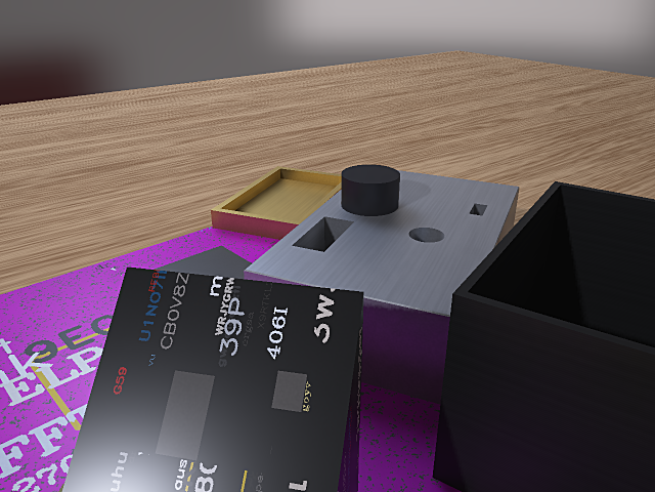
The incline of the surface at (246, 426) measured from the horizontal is 43 deg.
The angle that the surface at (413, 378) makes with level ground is 90 deg.
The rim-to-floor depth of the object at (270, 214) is 8 mm.
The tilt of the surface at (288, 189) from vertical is 90 deg.
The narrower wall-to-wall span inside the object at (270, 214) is 54 mm.
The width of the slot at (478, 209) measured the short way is 7 mm.
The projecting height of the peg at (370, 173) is 17 mm.
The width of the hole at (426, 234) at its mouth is 16 mm.
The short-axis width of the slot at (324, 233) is 16 mm.
